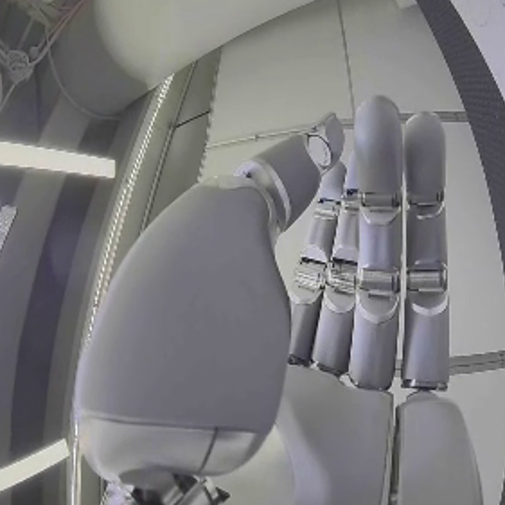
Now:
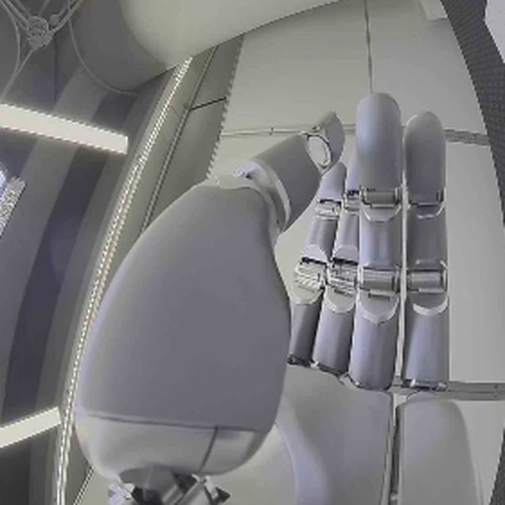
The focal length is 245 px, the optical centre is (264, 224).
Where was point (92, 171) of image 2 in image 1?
[82, 198]
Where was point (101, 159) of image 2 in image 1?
[90, 184]
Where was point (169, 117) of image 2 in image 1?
[155, 136]
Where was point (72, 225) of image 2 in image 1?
[66, 254]
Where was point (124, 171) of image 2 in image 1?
[114, 194]
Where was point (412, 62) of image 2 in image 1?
[388, 52]
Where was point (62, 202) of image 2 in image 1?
[54, 232]
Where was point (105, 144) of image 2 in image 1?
[93, 170]
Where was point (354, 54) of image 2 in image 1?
[331, 53]
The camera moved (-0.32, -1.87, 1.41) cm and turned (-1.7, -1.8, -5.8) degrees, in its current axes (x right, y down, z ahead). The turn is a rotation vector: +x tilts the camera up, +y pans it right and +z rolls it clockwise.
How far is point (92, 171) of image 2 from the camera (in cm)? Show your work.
Match in image 1: (82, 198)
Lens distortion: too large to triangulate
Estimated depth ≈ 176.0 cm
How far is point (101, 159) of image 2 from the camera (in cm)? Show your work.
Match in image 1: (90, 184)
Lens distortion: too large to triangulate
Estimated depth ≈ 181.0 cm
